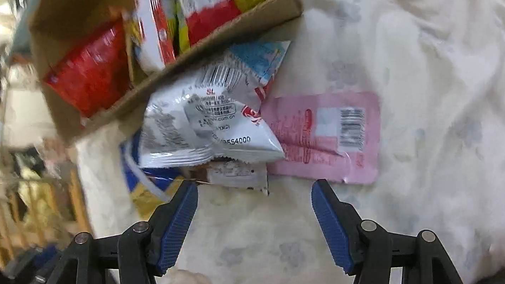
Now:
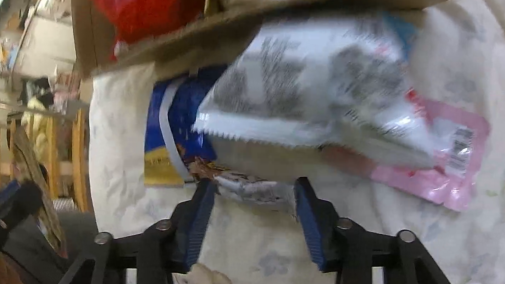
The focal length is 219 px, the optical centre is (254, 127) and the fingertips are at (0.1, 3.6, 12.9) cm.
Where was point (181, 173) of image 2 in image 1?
[162, 198]
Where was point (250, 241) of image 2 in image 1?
[210, 241]
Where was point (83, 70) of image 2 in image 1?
[65, 139]
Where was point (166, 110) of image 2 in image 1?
[128, 157]
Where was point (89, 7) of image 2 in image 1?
[56, 97]
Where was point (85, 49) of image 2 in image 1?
[61, 124]
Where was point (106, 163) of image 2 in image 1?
[102, 210]
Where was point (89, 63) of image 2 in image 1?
[68, 135]
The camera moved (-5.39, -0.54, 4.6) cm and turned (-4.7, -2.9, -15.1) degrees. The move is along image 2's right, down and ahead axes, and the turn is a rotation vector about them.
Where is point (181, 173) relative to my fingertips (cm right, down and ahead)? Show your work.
Same point in image 1: (162, 198)
Lens distortion: too large to triangulate
Depth ≈ 16.1 cm
Right of the camera ≈ -5.7 cm
Down from the camera ≈ 3.6 cm
From the fingertips = (right, down, depth) - fingertips = (-5.7, 3.6, 16.1) - (0.1, 3.6, 12.9) = (-5.8, 0.0, 3.2) cm
Between the fingers? no
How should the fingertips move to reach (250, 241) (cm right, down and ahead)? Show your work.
Same point in image 1: (210, 241)
Lens distortion: too large to triangulate
Depth ≈ 14.8 cm
Right of the camera ≈ -0.3 cm
Down from the camera ≈ 8.5 cm
From the fingertips = (right, down, depth) - fingertips = (-0.3, 8.5, 14.8) - (0.1, 3.6, 12.9) = (-0.4, 4.9, 1.9) cm
Between the fingers? no
